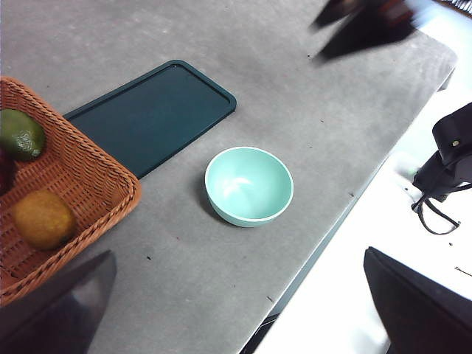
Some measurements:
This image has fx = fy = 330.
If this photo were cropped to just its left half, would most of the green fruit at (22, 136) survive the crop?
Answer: yes
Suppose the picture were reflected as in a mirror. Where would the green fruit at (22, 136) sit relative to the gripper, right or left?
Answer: right
